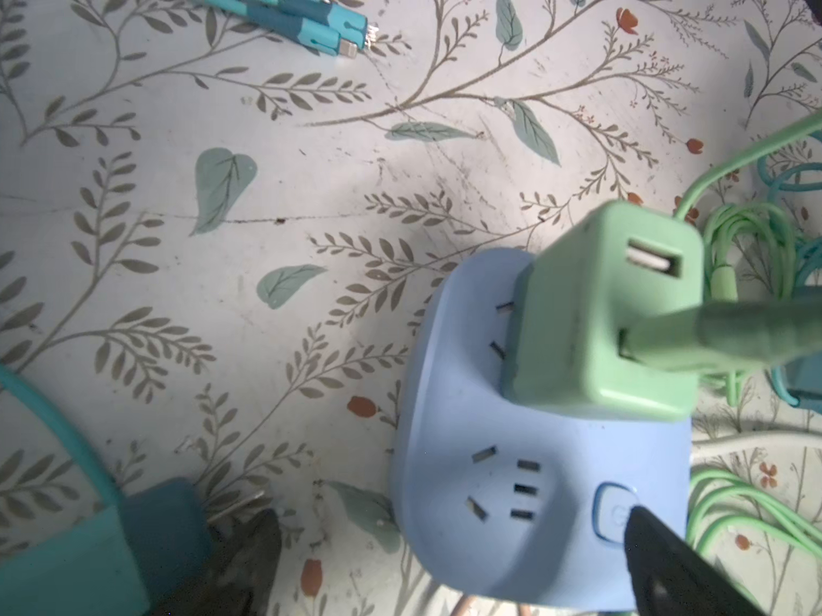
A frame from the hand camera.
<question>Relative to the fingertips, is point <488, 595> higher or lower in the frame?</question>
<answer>Lower.</answer>
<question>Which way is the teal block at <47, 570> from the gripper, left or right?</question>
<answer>Left.</answer>
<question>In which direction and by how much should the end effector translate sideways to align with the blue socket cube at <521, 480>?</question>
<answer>21 millimeters to the right.</answer>
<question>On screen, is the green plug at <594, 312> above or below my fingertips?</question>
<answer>Above.</answer>
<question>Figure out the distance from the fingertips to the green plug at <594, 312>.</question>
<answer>Around 64 millimeters.</answer>
